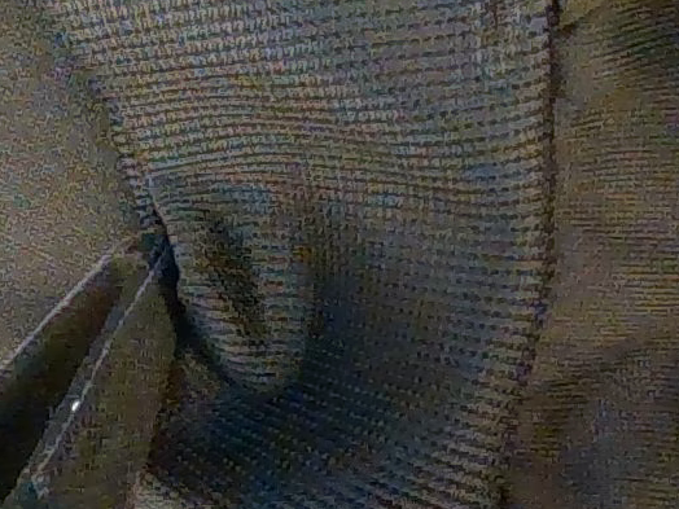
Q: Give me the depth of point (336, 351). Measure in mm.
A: Its depth is about 108 millimeters.
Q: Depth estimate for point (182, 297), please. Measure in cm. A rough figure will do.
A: 11 centimeters or so.
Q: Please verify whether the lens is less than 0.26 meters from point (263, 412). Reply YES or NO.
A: YES
